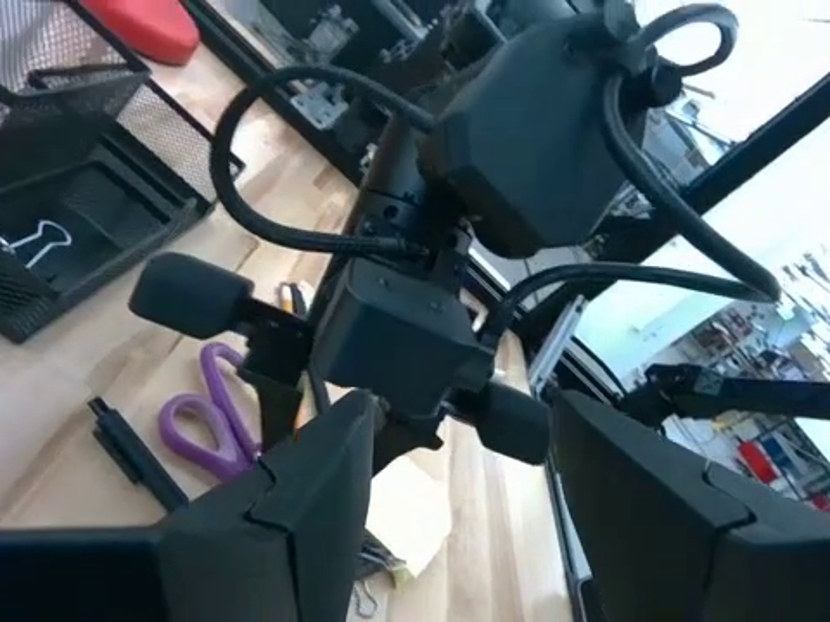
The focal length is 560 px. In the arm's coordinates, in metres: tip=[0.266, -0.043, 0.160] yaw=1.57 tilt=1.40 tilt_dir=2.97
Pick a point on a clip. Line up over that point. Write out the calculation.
Clip: at (21, 242)
Going straight down, the gripper lands: below the picture
Gap right in the picture ~ -0.115 m
Gap up in the picture ~ 0.169 m
Picture right, in the arm's axes = (cos(yaw), sin(yaw)) = (cos(1.57), sin(1.57)) = (0.001, 1.000)
Picture up, in the arm's axes = (-sin(yaw), cos(yaw)) = (-1.000, 0.001)
Move = gap right * picture right + gap up * picture up = -0.115 * (0.001, 1.000) + 0.169 * (-1.000, 0.001) = (-0.169, -0.115) m
New position = tip + move = (0.266, -0.043) + (-0.169, -0.115) = (0.097, -0.158) m
Length of the move = sqrt((-0.169)**2 + (-0.115)**2) = 0.204 m
Lined up already (within 0.02 m)? 0.204 >= 0.02, so no
